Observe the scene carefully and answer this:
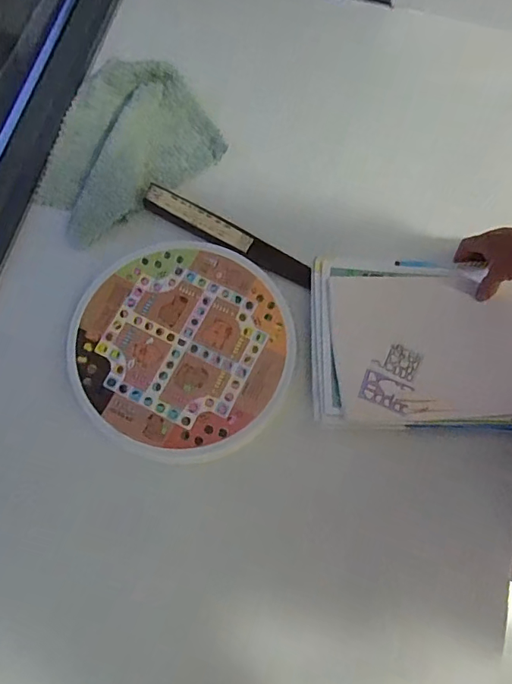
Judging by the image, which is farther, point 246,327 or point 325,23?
point 325,23

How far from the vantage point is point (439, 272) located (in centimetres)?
59.7

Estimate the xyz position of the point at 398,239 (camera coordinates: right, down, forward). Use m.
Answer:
(0.193, -0.138, 0.641)

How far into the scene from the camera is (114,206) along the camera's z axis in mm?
618

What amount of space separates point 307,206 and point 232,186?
0.11 metres

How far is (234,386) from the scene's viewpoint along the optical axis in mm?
547

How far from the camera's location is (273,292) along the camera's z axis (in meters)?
0.59

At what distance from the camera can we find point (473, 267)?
1.957ft

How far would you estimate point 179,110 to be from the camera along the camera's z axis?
675 mm

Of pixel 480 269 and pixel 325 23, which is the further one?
pixel 325 23

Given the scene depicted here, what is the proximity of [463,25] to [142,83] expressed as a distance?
540mm

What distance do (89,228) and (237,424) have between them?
32.2 cm

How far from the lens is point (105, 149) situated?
653 mm

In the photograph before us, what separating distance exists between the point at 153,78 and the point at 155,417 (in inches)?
19.28

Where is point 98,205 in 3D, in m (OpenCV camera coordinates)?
(-0.210, -0.180, 0.616)

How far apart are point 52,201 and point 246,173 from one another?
27.2cm

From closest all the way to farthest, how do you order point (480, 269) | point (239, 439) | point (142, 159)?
point (239, 439), point (480, 269), point (142, 159)

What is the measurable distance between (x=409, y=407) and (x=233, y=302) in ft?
0.81

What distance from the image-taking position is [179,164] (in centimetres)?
66.4

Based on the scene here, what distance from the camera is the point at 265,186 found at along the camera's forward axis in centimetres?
66.4

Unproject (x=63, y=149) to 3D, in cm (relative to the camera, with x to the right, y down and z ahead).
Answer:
(-27.3, -26.9, 65.8)

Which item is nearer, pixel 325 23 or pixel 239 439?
pixel 239 439

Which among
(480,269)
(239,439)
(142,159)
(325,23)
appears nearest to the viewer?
(239,439)
